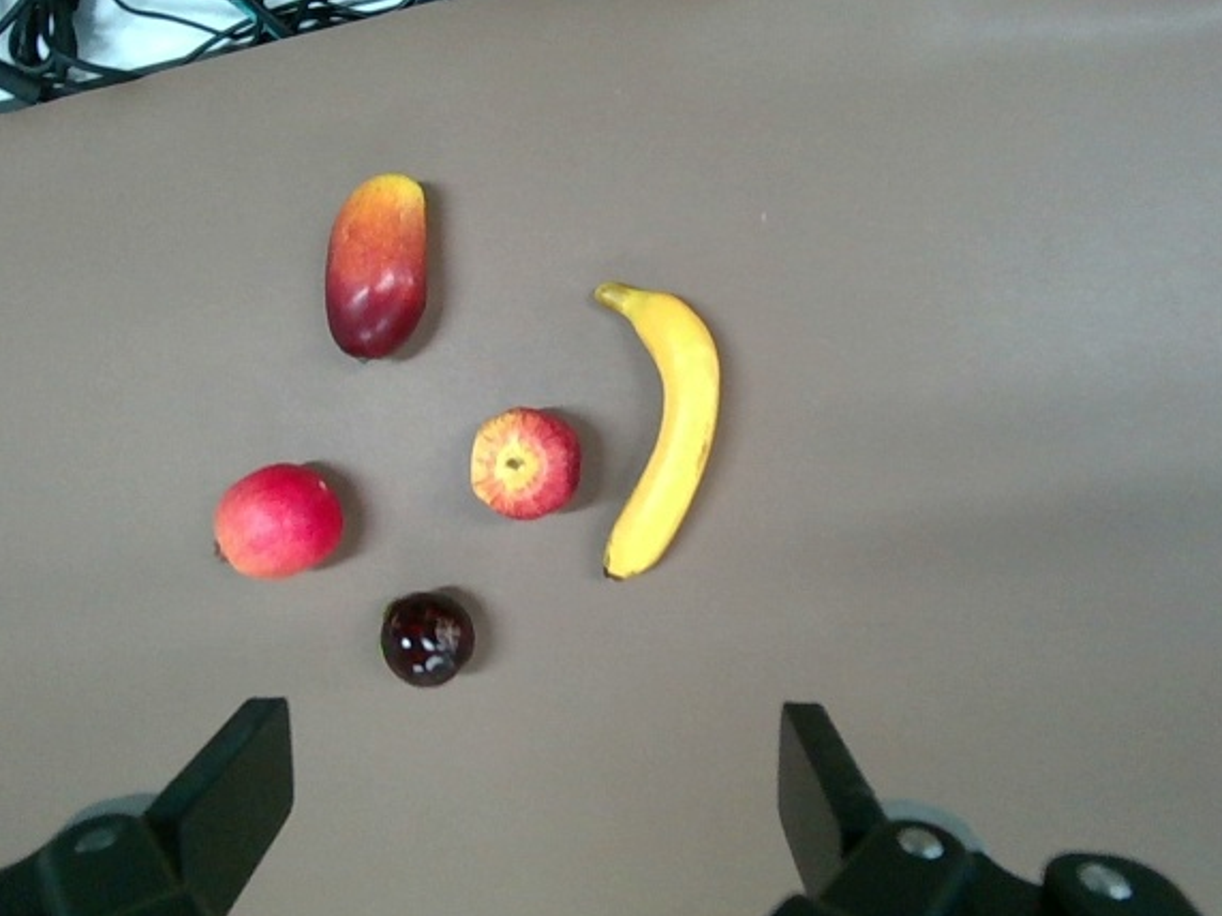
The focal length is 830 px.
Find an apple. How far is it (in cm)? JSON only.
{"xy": [525, 454], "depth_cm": 50.0}
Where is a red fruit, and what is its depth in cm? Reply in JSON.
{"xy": [277, 518], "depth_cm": 52.7}
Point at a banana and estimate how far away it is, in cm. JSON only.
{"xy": [673, 334], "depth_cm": 51.3}
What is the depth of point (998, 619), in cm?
51.8
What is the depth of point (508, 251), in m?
0.564
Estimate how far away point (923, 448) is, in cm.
52.4
